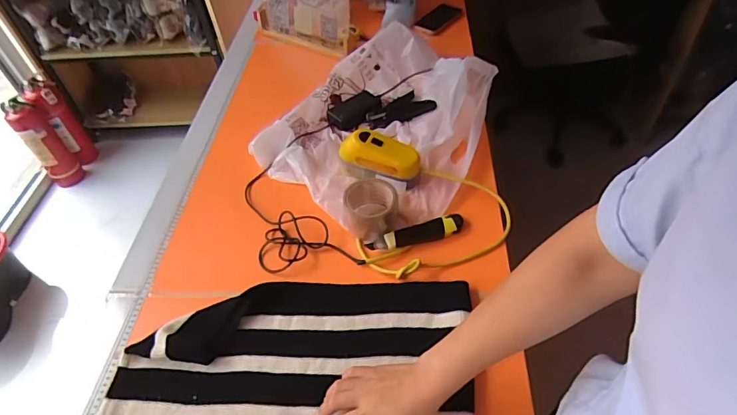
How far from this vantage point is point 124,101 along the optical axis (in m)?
2.228

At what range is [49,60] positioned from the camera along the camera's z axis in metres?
1.950

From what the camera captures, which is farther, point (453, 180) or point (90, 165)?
point (90, 165)

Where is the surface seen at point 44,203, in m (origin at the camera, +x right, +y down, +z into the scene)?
(-1.411, -0.019, 2.022)

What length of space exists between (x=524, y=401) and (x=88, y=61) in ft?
7.164

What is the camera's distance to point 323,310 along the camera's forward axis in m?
0.704

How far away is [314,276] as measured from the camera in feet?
2.452

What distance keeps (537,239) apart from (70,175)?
2.084m

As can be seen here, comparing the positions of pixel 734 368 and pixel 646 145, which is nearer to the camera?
pixel 734 368

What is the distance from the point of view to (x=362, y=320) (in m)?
0.691

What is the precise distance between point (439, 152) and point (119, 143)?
6.264ft

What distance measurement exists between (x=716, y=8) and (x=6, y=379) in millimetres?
2793

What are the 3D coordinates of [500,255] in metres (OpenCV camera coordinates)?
(0.217, 0.079, 0.762)

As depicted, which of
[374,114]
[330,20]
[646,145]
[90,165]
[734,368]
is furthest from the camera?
[90,165]

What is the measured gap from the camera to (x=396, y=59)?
3.663ft

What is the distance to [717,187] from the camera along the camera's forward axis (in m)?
0.275

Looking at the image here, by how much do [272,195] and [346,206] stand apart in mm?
173

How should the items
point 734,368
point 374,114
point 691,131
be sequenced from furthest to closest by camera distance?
point 374,114
point 691,131
point 734,368

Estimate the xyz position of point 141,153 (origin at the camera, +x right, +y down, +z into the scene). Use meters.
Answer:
(-1.118, -0.264, 2.284)

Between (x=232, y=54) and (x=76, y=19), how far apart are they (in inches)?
37.54

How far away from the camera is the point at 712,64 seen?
1.578 metres

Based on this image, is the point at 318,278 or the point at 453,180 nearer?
the point at 318,278

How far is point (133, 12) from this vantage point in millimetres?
1895
